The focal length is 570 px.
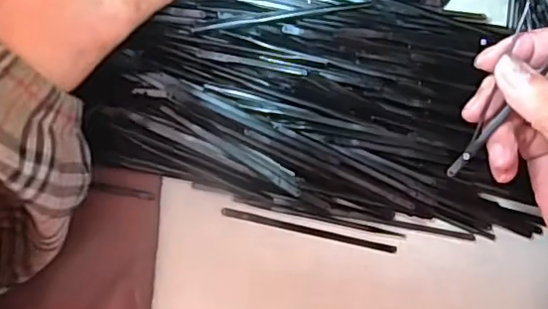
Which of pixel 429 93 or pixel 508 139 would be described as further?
pixel 429 93

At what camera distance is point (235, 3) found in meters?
0.305

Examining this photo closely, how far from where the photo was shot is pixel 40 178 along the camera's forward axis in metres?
0.238

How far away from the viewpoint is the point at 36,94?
23.8 cm

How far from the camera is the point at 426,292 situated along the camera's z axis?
0.320 metres

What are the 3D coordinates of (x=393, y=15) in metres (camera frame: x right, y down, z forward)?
(0.067, -0.077, 0.307)

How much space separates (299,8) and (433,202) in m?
0.130

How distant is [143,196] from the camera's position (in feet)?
1.043

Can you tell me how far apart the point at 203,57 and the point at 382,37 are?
0.097m

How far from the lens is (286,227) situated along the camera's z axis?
32.2cm

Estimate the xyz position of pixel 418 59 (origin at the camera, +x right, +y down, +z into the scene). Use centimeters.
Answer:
(8.1, -5.3, 30.7)

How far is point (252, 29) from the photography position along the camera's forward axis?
0.303 m

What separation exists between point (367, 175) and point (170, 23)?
0.440ft

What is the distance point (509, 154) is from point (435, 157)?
49mm

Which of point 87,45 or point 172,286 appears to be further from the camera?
point 172,286

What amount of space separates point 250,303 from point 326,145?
0.097 meters

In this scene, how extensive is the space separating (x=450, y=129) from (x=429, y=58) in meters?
0.042

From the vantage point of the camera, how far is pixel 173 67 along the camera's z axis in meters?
0.306

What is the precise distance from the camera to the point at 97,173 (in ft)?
1.034

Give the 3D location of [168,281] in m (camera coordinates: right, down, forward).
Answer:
(-0.056, 0.069, 0.317)
